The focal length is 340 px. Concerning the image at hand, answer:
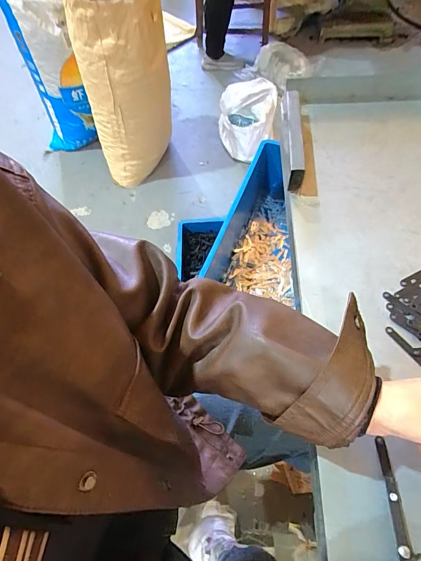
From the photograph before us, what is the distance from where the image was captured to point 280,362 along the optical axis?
0.878ft

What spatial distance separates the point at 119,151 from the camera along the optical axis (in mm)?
1500

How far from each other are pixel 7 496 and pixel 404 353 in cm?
36.0

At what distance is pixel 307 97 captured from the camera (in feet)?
1.944

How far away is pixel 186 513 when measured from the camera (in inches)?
29.72

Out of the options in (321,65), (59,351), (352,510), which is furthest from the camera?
(321,65)

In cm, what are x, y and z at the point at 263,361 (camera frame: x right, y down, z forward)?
(4.3, 6.5, 27.3)

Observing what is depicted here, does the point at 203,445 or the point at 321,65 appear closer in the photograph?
the point at 203,445

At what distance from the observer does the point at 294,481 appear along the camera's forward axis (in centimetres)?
92.1

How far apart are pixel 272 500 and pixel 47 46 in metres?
1.779

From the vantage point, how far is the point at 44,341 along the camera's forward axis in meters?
0.198

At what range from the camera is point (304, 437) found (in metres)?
0.285

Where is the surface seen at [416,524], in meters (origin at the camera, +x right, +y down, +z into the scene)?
(0.176, 0.210, 0.290)

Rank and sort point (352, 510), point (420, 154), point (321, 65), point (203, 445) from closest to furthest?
point (352, 510)
point (203, 445)
point (420, 154)
point (321, 65)

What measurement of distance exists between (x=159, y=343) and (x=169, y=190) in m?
1.417

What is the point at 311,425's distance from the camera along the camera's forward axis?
0.271 metres

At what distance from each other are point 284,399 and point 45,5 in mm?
1561

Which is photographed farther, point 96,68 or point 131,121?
point 131,121

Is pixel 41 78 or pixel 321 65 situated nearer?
pixel 41 78

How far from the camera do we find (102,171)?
1.760 metres

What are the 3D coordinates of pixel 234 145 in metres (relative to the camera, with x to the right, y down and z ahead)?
(0.117, -0.658, 1.667)

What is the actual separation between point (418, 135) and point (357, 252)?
0.836ft

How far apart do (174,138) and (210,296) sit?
1.674m
